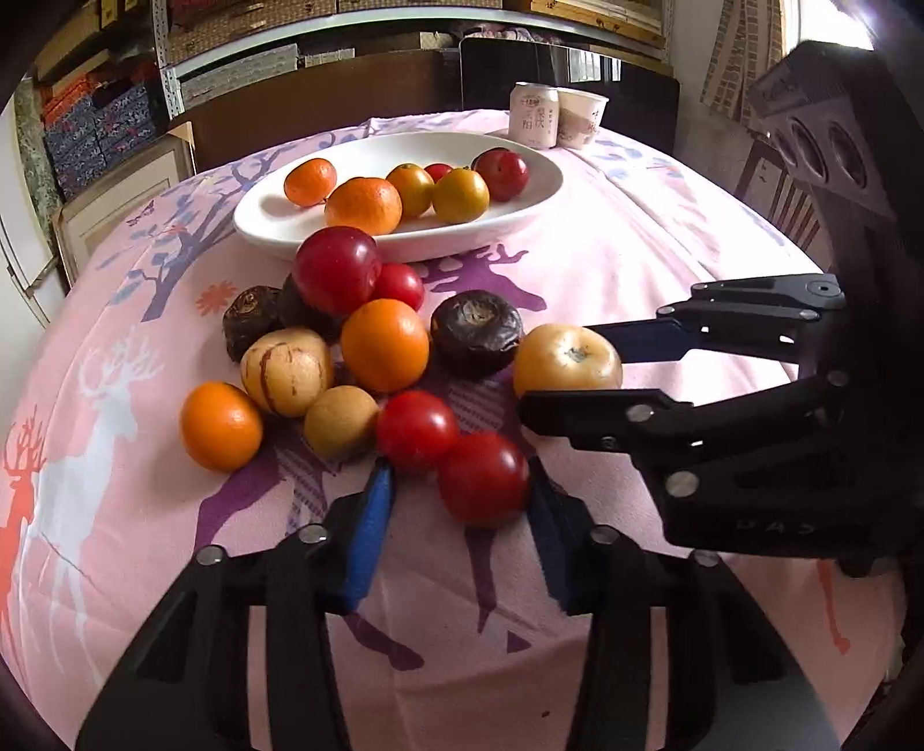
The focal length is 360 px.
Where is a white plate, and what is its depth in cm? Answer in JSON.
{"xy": [267, 217], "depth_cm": 23.2}
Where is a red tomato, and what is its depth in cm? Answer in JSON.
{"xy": [483, 478], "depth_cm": 10.2}
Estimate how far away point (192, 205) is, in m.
0.312
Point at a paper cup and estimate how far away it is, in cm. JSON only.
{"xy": [578, 108], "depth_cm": 33.7}
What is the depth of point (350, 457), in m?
0.122
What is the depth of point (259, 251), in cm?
22.5
